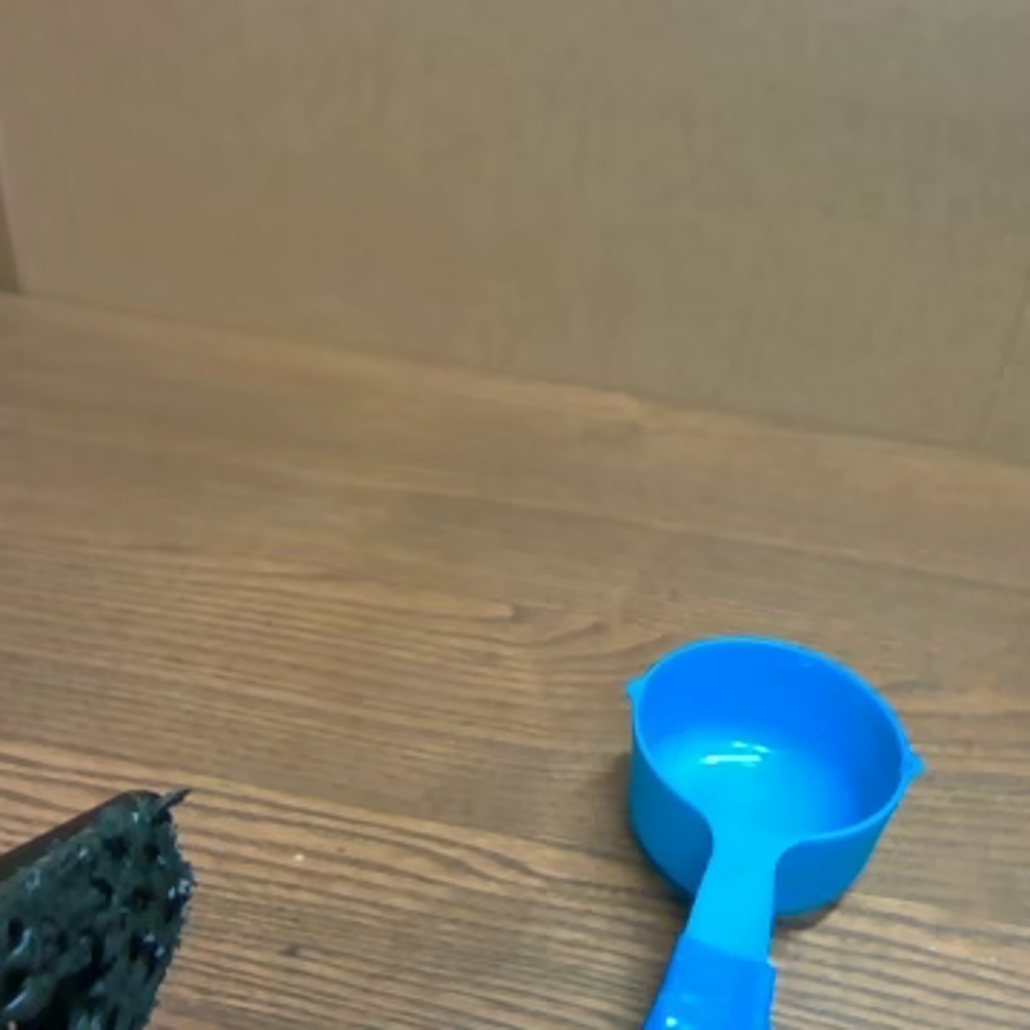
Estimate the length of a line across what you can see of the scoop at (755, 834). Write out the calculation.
Actual size ≈ 7.2 cm
Opposite edges: (636, 834), (879, 834)
Size in the image = 879 - 636 = 243 px
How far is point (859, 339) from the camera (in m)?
0.593
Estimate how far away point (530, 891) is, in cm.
28.1
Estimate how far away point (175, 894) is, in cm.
9.5
